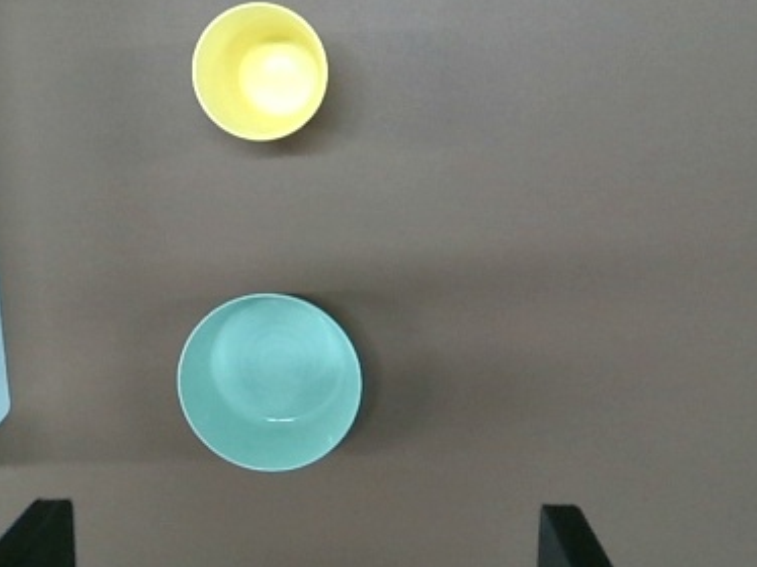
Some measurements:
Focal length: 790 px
the bowl measured width (millimetres) = 126
Euclidean distance the bowl at column 272, row 383 to the cup at column 260, row 71 (millimetres) = 220
